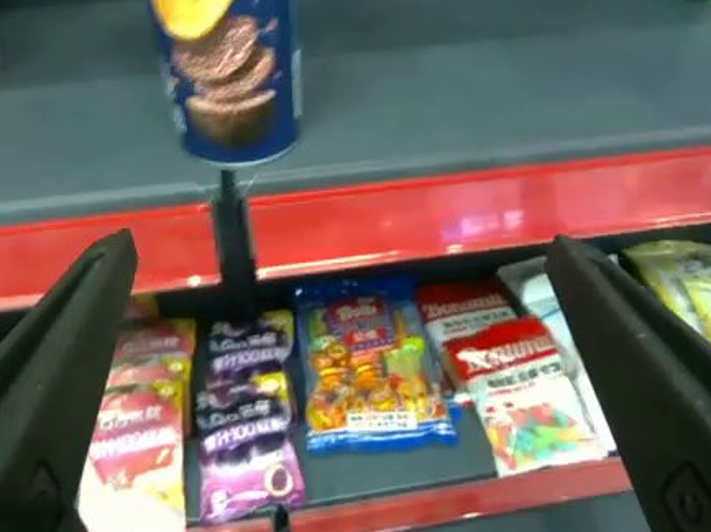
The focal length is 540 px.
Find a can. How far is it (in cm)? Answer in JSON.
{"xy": [224, 10], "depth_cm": 22.3}
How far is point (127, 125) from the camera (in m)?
0.309
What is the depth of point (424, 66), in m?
0.352
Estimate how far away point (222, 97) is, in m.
0.248
